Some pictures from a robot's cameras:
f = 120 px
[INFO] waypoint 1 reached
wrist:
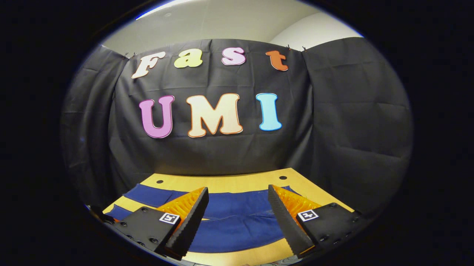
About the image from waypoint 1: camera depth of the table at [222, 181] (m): 0.674
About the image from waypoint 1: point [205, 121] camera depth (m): 0.705
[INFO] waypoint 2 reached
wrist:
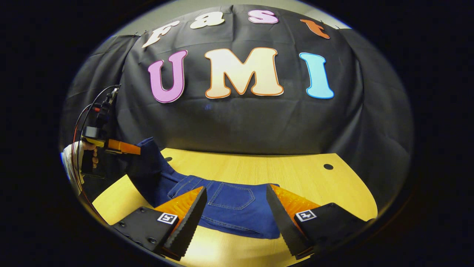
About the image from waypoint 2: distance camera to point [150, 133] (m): 0.682
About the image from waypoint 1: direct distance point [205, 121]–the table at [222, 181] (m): 0.427
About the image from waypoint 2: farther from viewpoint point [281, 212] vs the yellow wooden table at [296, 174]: yellow wooden table at [296, 174]
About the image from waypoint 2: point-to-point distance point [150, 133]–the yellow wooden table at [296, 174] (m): 0.933
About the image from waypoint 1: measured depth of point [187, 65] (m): 0.666
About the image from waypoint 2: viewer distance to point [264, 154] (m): 0.609
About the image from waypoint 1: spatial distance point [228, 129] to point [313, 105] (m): 0.815
